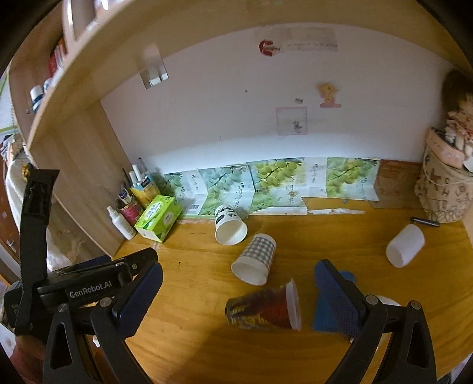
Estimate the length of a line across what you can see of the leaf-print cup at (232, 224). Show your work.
Real size ~ 6.9 cm
Edges: (214, 226), (246, 224)
Apparent size = sqrt((246 - 214)**2 + (226 - 224)**2) = 32 px
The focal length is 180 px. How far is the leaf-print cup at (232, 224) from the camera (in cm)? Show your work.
Depth = focal length * real size / apparent size = 180 * 6.9 / 32 = 38.8 cm
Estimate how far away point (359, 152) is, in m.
0.372
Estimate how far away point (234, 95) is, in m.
0.356
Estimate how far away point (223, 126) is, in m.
0.419
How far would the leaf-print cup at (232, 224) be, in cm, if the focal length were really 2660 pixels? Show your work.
Depth = focal length * real size / apparent size = 2660 * 6.9 / 32 = 573.6 cm
